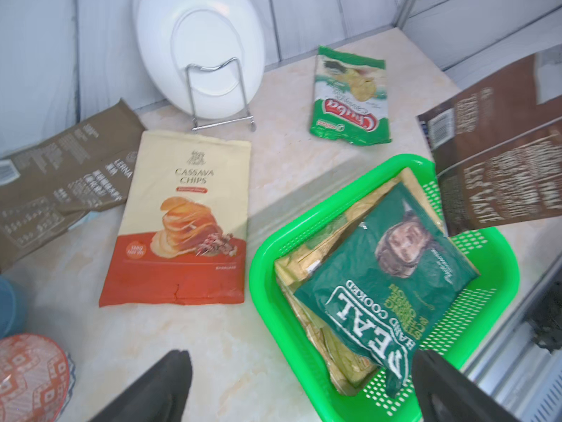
- Moving the cream-and-orange bag at (178, 258) which way, left or right, would make it more off-centre in the picture?
Options: left | right
- left
- Suppose the cream-and-orange bag at (178, 258) moved straight down the image without any sideways drift. Would it end up in the right half of the frame?
Options: yes | no
- no
